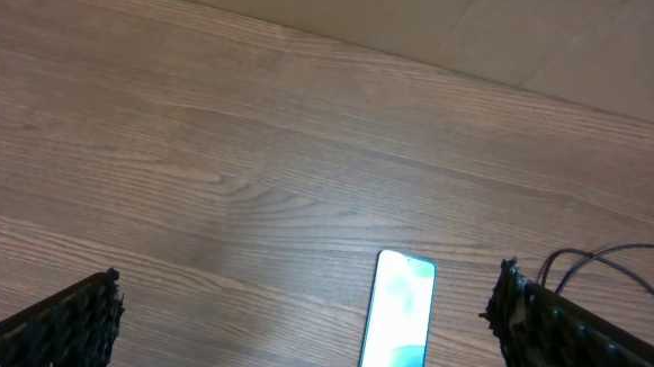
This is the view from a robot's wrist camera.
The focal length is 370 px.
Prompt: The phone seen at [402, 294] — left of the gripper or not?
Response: no

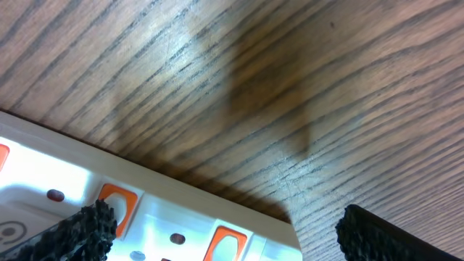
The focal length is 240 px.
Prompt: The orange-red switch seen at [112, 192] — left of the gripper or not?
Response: yes

